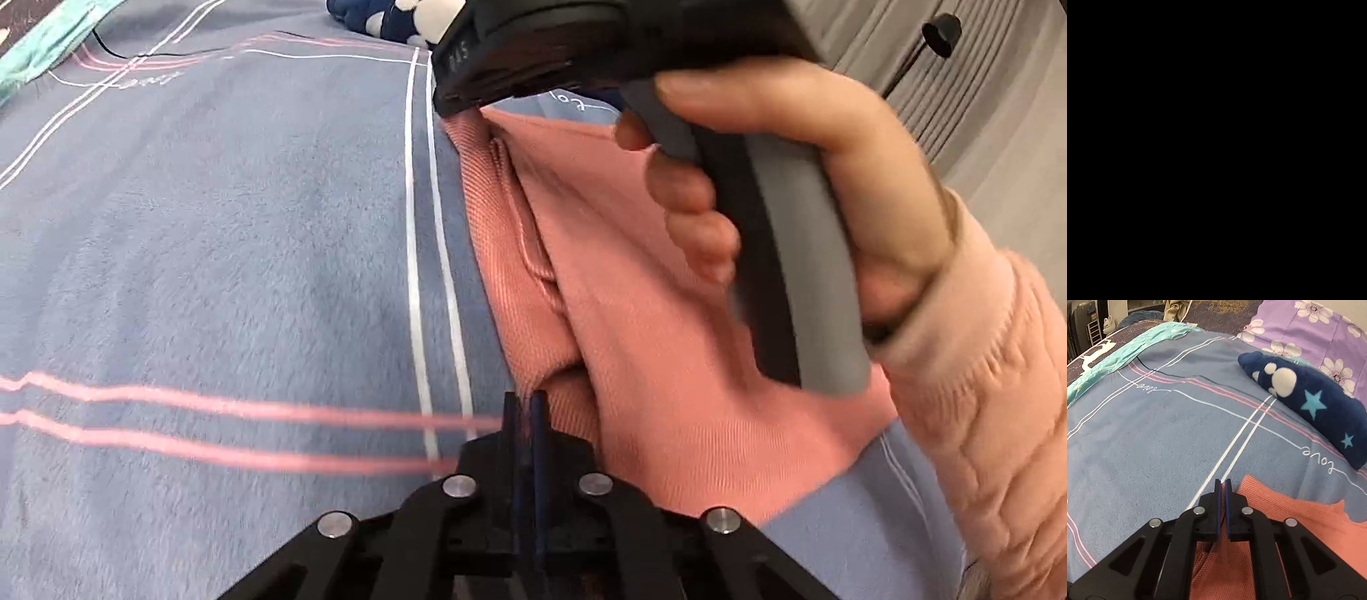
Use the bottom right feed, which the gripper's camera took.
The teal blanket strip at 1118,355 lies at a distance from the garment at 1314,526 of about 633 millimetres.
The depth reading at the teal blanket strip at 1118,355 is 315 millimetres.
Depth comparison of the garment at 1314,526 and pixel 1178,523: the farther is the garment at 1314,526.
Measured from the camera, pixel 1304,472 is 157 millimetres away.
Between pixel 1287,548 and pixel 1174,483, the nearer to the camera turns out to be pixel 1287,548.
